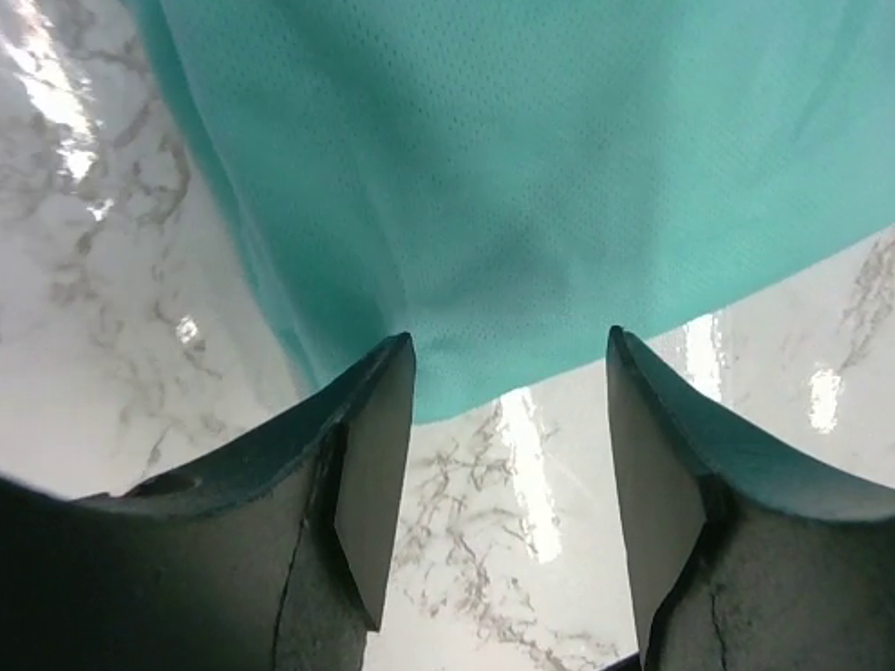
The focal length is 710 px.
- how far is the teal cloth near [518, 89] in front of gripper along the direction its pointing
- 4.4 cm
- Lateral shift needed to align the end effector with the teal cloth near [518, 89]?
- right by 0.3 cm
